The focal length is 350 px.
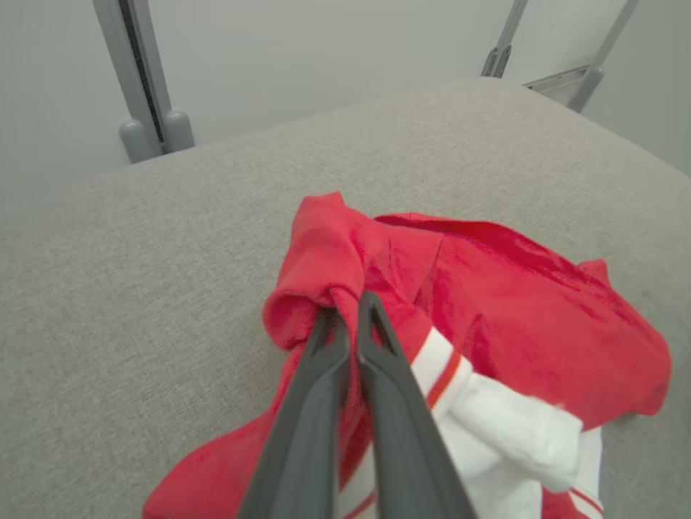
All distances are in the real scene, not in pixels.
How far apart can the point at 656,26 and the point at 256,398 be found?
1.198m

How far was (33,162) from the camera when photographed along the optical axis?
1.692 feet

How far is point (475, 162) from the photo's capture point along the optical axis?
0.363m

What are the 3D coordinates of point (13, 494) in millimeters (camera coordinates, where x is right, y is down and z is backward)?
(-142, 100, -142)

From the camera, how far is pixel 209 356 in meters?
0.192

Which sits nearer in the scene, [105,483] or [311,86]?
[105,483]

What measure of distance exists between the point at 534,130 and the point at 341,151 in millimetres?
249

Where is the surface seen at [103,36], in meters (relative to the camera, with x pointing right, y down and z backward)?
(-0.325, -0.299, -0.480)

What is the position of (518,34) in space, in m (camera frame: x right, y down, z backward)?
(0.510, -0.666, -1.030)

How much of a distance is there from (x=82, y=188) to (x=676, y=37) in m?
1.200

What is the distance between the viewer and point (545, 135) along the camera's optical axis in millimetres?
420

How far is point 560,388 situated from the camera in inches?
6.31

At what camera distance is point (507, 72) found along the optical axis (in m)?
1.117

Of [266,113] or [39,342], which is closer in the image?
[39,342]

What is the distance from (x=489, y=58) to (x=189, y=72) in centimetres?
87.1

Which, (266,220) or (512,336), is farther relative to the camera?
(266,220)

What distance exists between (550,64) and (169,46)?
4.260 ft

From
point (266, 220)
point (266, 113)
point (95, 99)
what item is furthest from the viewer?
point (266, 113)

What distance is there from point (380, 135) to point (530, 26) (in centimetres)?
100.8

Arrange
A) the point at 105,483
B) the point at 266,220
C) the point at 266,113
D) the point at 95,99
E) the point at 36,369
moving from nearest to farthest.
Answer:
the point at 105,483 → the point at 36,369 → the point at 266,220 → the point at 95,99 → the point at 266,113

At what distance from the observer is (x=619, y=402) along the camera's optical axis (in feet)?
0.558

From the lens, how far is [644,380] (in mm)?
178

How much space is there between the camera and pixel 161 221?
0.865 ft
